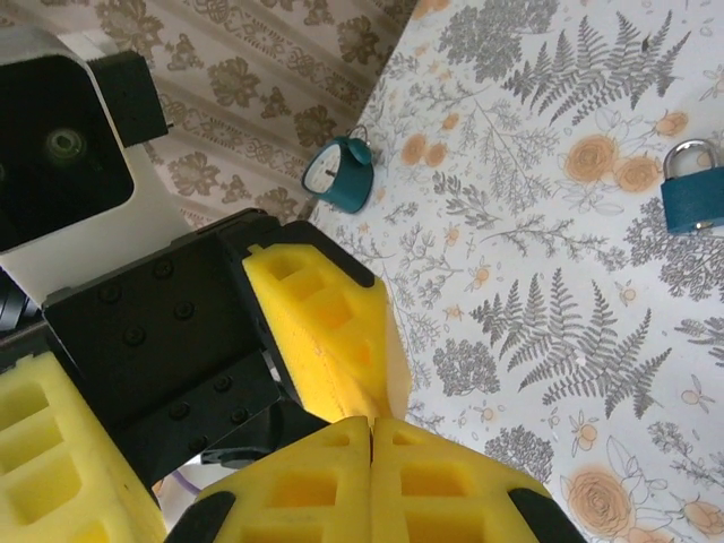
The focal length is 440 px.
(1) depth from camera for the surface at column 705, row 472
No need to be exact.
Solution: Around 10 in
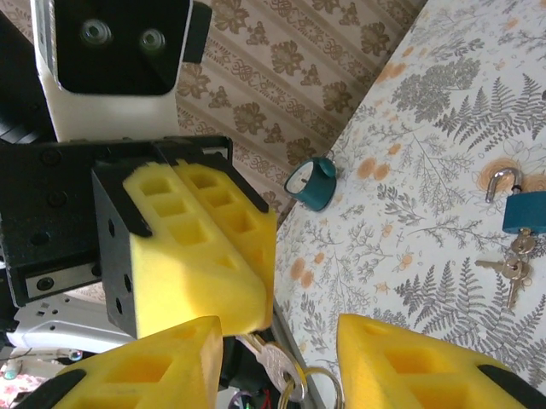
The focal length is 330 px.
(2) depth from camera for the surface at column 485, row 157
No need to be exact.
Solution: Around 14 in
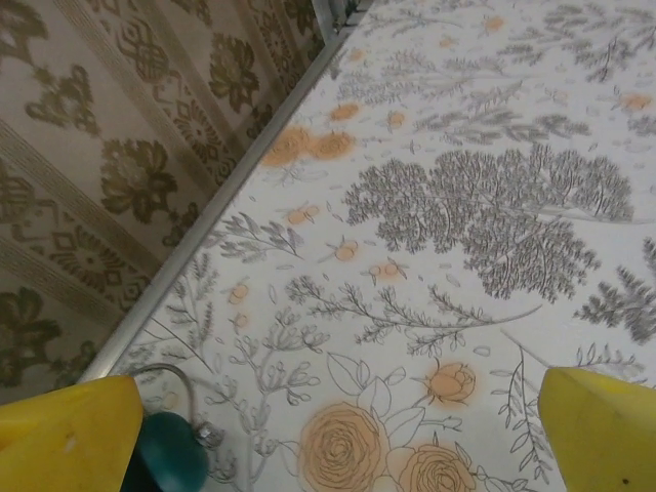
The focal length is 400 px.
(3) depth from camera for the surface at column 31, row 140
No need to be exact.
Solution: Around 10 in
